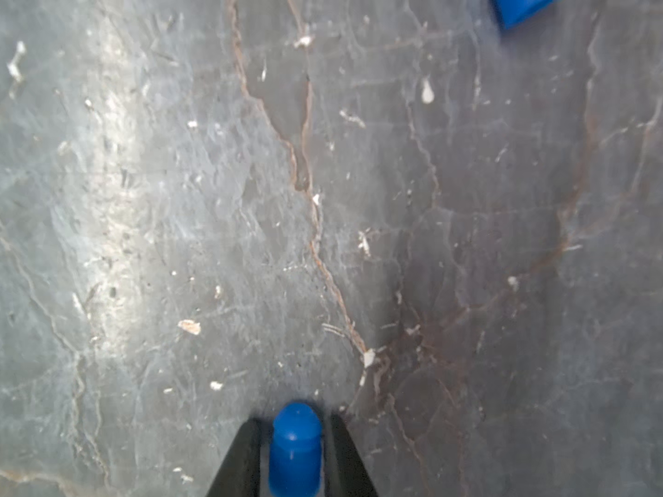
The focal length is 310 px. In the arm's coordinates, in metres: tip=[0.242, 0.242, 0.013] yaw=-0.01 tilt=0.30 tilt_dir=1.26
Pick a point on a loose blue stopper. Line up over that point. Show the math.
Loose blue stopper: at (295, 457)
Going straight down, the gripper lands at: (289, 446)
Error right in the image ≈ 0.001 m
Error up in the image ≈ 0.002 m
Image right, in the arm's axes = (cos(yaw), sin(yaw)) = (cos(-0.01), sin(-0.01)) = (1.000, -0.010)
Image up, in the arm's axes = (-sin(yaw), cos(yaw)) = (0.010, 1.000)
Move = error right × image right + error up × image up = 0.001 × (1.000, -0.010) + 0.002 × (0.010, 1.000) = (0.001, 0.002) m
Target = tip + move = (0.242, 0.242) + (0.001, 0.002) = (0.243, 0.244) m
Length of the move = √(0.001² + 0.002²) = 0.002 m
Lined up before moving (within 0.02 m)? 0.002 < 0.02, so yes
